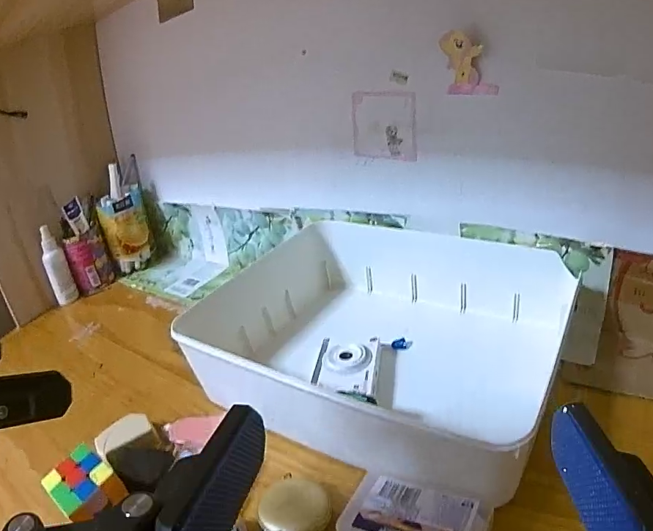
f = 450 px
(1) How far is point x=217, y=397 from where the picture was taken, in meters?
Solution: The depth is 0.399 meters.
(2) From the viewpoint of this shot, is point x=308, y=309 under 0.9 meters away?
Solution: yes
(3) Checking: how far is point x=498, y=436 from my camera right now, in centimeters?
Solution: About 31.8 centimeters.
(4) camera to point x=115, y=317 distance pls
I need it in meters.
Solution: 0.612 meters or so.
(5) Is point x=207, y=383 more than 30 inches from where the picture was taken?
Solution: no
